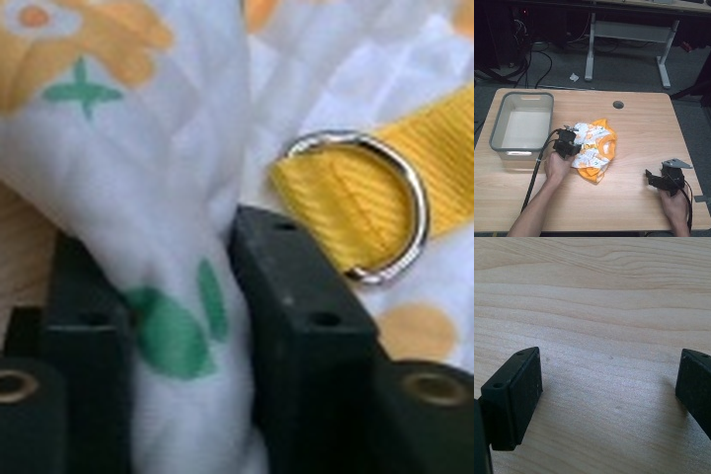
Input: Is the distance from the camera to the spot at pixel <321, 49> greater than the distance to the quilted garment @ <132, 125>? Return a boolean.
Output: true
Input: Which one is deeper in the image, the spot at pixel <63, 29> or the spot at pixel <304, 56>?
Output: the spot at pixel <304, 56>
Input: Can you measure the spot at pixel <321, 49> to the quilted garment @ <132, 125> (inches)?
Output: 2.1 in
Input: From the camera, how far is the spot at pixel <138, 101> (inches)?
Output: 3.2 in
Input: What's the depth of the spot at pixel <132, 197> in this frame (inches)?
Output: 3.0 in
